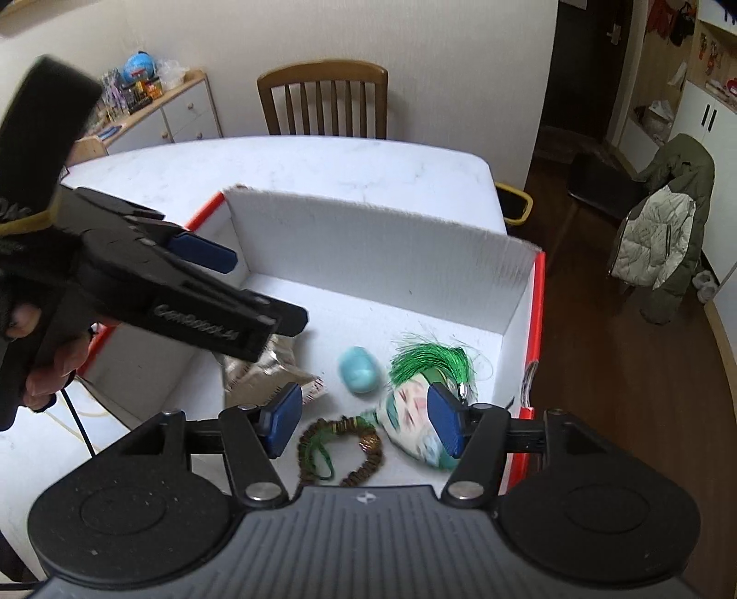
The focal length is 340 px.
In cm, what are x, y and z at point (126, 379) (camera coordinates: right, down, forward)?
(-18.9, 5.7, 22.2)

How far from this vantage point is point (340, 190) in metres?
0.460

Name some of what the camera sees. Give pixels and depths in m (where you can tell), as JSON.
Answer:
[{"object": "teal pencil sharpener", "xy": [359, 376], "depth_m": 0.268}, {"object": "beaded cord", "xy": [343, 449]}, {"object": "wooden chair", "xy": [322, 72], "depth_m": 0.936}, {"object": "green-tasselled cloth pouch", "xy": [415, 424], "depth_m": 0.215}, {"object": "silver foil packet", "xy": [263, 373], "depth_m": 0.254}]

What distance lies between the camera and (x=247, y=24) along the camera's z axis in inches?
34.54

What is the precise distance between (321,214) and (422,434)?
185mm

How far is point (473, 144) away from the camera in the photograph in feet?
3.794

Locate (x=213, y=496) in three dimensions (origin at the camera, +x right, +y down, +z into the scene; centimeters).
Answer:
(-2.7, 3.4, 5.1)

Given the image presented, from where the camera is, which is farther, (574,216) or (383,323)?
(574,216)

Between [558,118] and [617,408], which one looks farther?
[558,118]

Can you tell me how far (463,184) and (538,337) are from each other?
1.123 ft

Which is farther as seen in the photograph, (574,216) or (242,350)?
(574,216)

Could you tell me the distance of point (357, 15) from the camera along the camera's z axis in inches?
32.92

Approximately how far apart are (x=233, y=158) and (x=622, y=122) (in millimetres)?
2878

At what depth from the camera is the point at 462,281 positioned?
273 millimetres

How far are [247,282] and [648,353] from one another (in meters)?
1.497

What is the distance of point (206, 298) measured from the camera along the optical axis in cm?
12.3

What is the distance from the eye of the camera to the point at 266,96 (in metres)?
0.995

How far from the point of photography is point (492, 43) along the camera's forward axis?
0.828 metres
